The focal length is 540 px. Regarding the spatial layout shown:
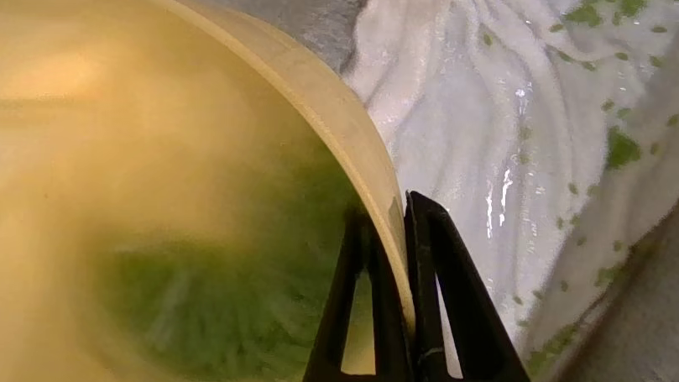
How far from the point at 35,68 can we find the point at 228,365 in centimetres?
10.9

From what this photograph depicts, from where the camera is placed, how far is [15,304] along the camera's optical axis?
17.5 centimetres

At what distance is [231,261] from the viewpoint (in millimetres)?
186

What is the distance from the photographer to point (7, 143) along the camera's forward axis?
17.0cm

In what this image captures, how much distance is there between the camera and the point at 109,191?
18.4 centimetres

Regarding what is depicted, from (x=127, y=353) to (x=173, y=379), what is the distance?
18mm

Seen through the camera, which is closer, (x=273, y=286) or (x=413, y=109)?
(x=273, y=286)

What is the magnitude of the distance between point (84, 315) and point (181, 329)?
1.32 inches

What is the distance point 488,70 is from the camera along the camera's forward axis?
39.3 cm

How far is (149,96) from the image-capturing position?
0.557 ft

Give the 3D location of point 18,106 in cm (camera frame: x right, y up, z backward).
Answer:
(-9.6, 2.5, -16.4)

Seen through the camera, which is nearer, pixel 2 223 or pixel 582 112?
pixel 2 223

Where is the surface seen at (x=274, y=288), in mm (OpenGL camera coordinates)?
(-22, -33, -182)

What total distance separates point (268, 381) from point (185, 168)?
76mm

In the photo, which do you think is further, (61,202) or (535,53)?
(535,53)

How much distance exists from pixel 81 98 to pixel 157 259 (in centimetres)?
5.8

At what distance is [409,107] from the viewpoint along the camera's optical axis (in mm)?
420

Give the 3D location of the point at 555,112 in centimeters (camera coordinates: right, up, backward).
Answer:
(15.0, 5.4, -37.7)

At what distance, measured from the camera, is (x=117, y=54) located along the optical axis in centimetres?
15.9

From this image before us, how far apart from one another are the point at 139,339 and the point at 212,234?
46mm

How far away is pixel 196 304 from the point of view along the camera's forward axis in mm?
188
